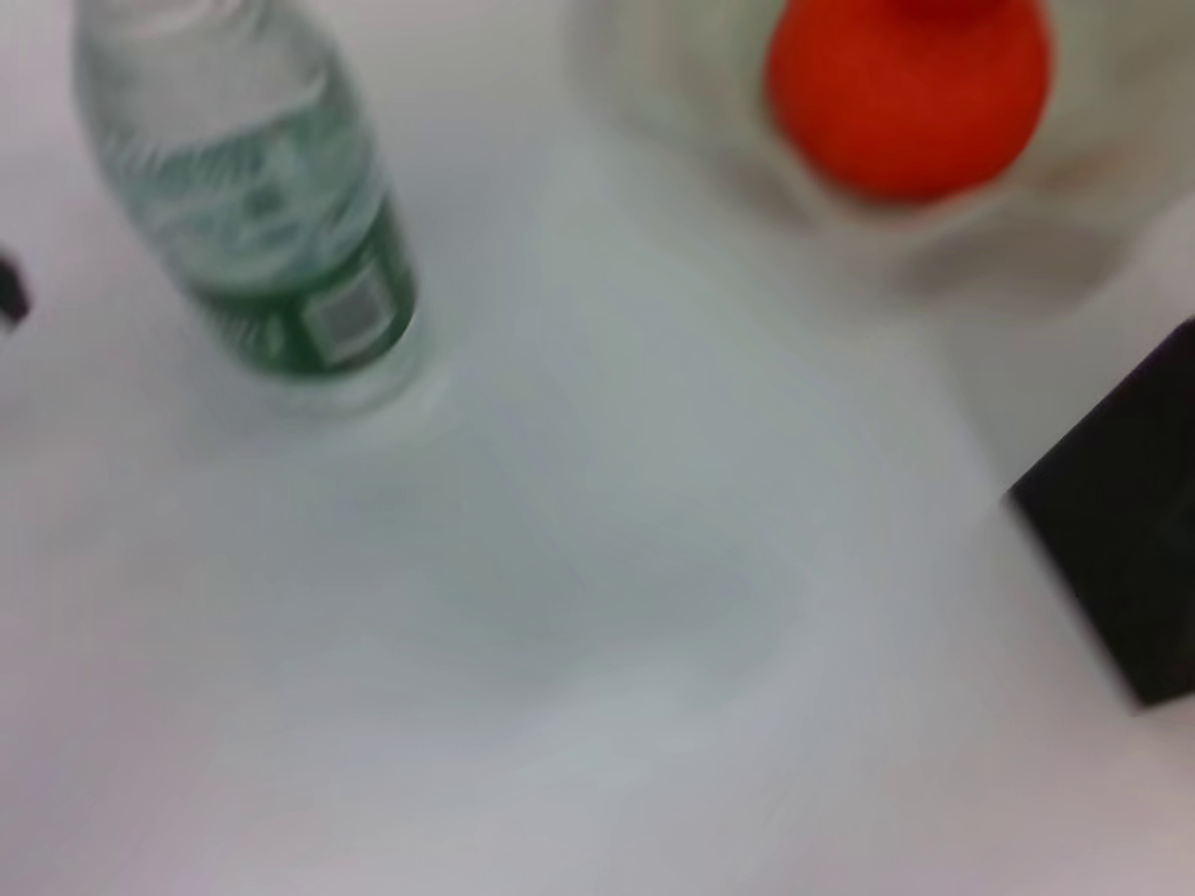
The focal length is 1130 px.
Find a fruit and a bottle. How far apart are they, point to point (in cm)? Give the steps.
Fruit: pixel (910, 101), depth ~ 33.6 cm
Bottle: pixel (226, 126), depth ~ 22.4 cm
Offset across the image ~ 16.8 cm
Depth offset = 33.6 - 22.4 = 11.2 cm
Distance = sqrt(offset across the image**2 + depth offset**2) = sqrt(16.8**2 + 11.2**2) = 20.2 cm
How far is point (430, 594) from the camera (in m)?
0.318
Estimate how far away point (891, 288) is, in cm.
35.7
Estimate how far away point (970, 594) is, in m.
0.319
